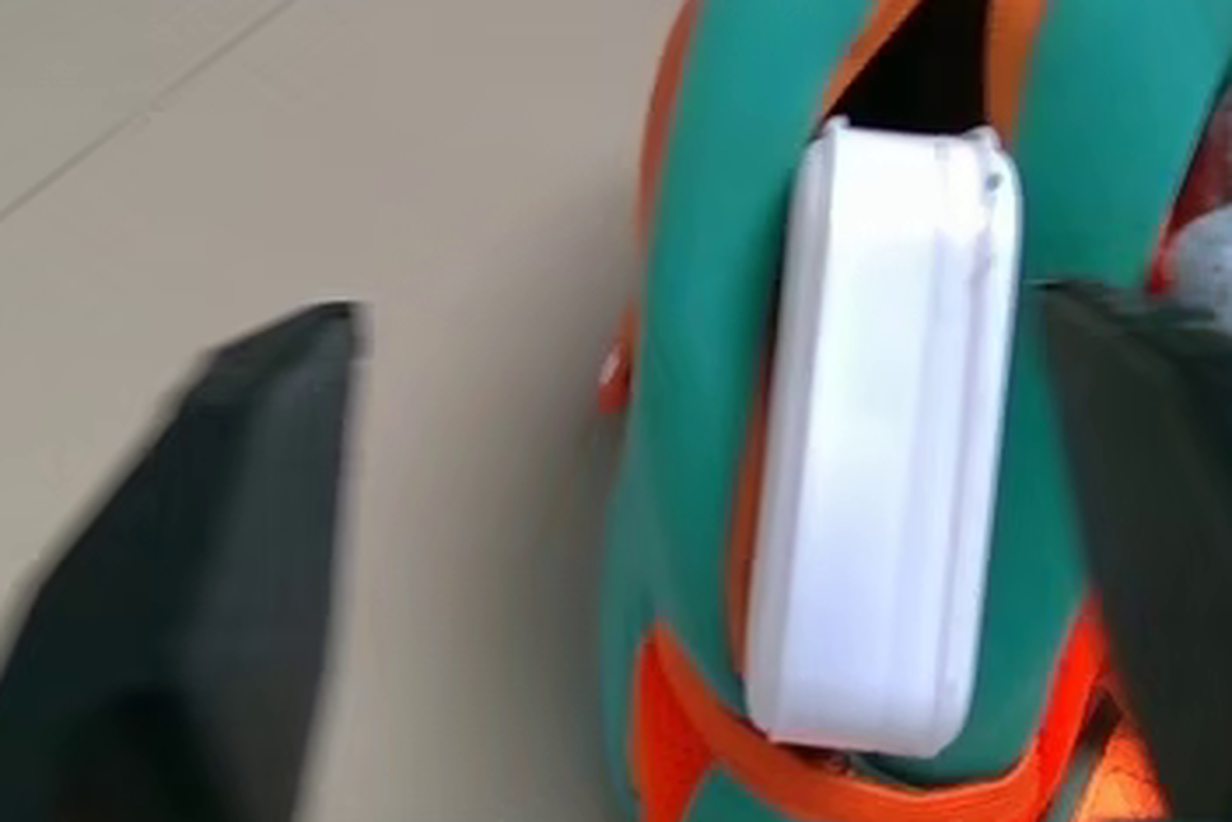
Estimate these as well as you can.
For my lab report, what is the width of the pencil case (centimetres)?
3.0 centimetres
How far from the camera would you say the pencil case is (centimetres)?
18.3 centimetres
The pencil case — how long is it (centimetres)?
8.7 centimetres
